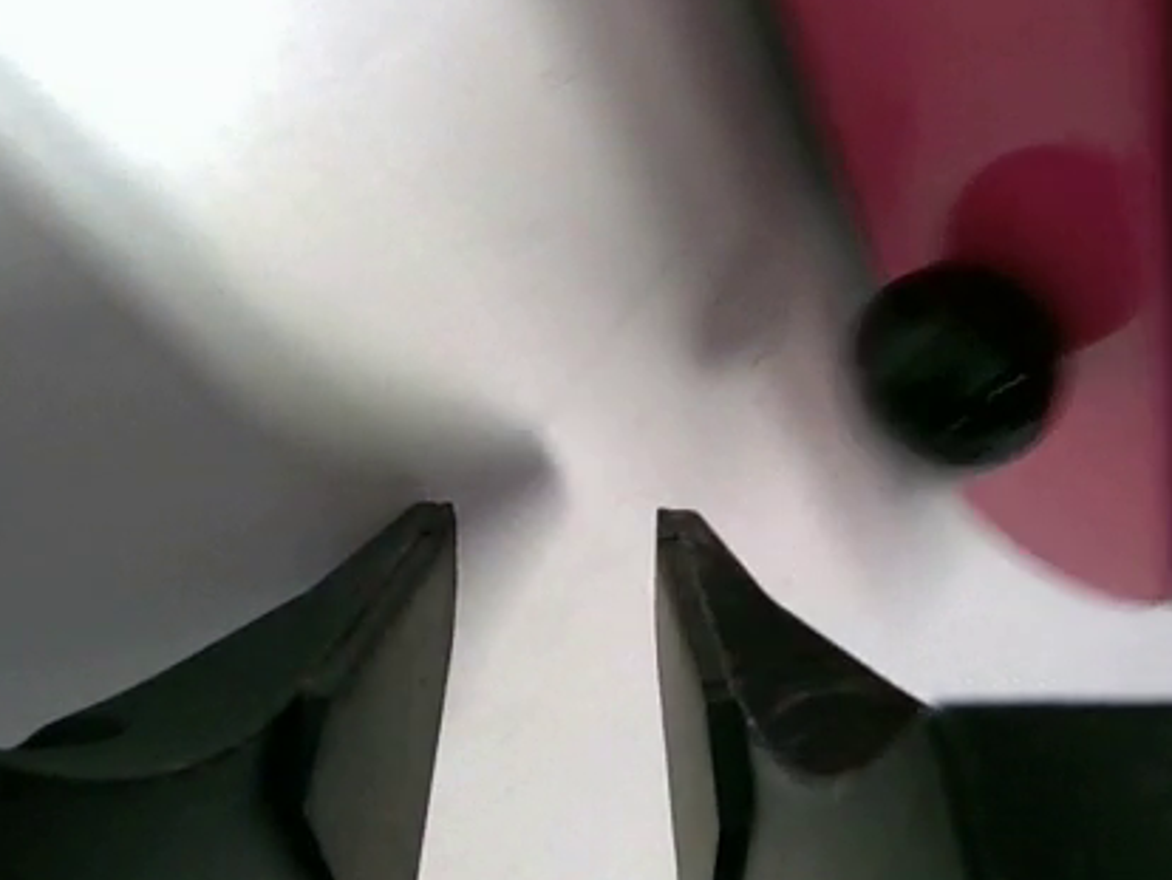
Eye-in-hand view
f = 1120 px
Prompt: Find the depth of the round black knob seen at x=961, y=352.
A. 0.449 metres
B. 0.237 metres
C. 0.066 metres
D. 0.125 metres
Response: D. 0.125 metres

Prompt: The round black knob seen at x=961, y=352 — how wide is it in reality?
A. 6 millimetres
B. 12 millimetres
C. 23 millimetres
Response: C. 23 millimetres

